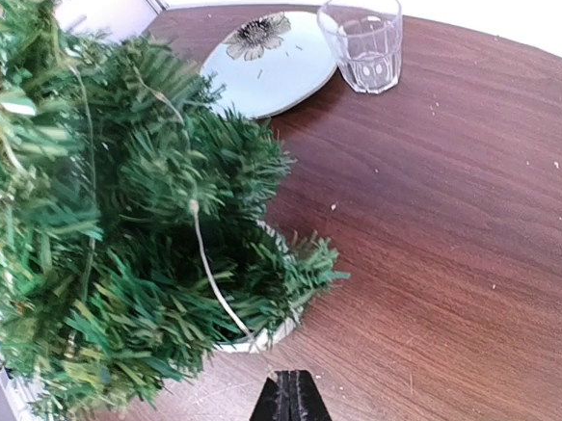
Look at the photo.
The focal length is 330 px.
The camera's distance to point 227,75 is greater than its distance to point 215,300 by 308 millimetres.
The distance from the camera to point 421,389 is 212 millimetres.
From the lens, point 250,52 is about 418 millimetres away.
Seen from the camera, point 449,40 lies further off than point 527,83 by about 56 millimetres.
